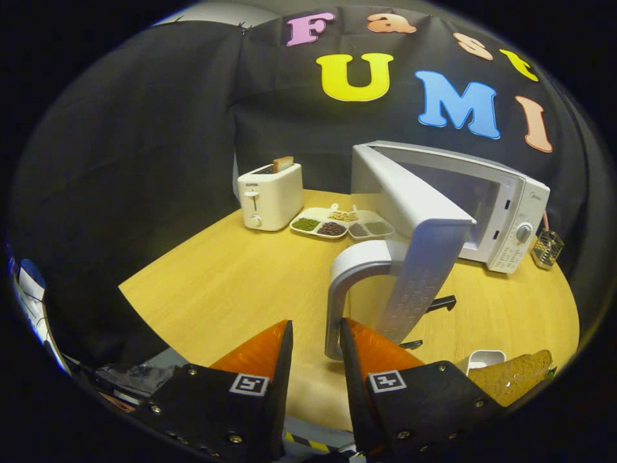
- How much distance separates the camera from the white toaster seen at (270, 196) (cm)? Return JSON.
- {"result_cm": 51}
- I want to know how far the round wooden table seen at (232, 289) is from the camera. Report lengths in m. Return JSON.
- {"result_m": 0.38}
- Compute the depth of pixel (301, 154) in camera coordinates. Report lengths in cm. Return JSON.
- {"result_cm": 87}
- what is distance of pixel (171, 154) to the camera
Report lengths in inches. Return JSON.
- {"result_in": 26}
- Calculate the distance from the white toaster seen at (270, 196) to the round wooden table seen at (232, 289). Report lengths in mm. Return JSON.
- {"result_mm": 270}
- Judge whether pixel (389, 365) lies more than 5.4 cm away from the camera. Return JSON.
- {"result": true}
